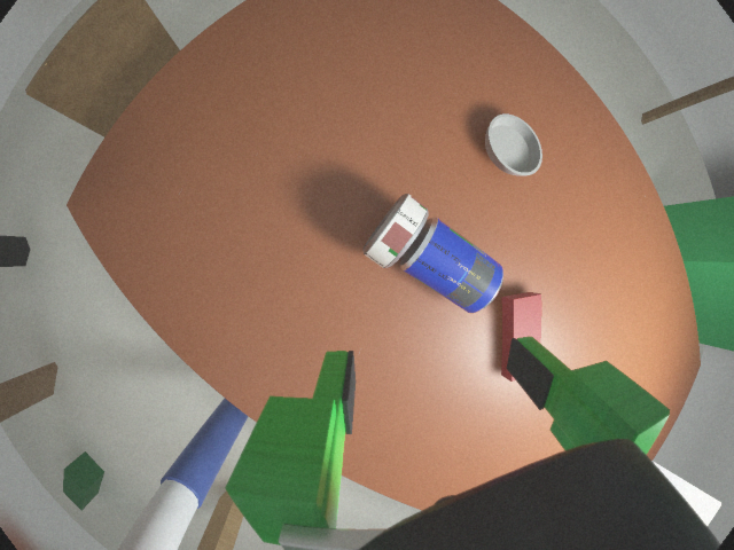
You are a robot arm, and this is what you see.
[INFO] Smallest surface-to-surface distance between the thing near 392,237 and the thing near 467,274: 0.8 centimetres
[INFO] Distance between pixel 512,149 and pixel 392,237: 27.0 centimetres
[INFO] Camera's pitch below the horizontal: 84°
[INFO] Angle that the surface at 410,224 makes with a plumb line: 83°
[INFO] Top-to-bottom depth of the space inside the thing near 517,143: 2.1 centimetres
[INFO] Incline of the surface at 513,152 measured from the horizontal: 0°
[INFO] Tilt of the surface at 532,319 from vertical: 90°
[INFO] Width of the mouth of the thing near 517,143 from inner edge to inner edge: 9.3 centimetres
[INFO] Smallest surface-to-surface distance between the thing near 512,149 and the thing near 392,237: 14.7 centimetres
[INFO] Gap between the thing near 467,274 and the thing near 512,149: 13.3 centimetres
